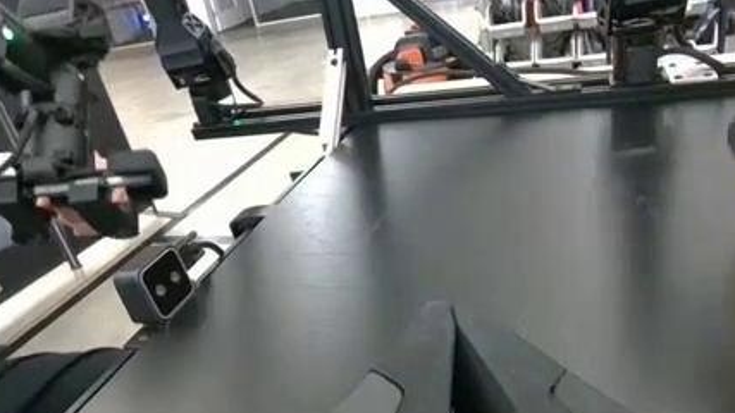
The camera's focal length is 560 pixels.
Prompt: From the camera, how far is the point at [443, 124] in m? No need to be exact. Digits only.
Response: 0.69

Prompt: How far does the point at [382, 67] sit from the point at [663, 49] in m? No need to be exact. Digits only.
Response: 2.11

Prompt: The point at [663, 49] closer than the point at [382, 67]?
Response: Yep.

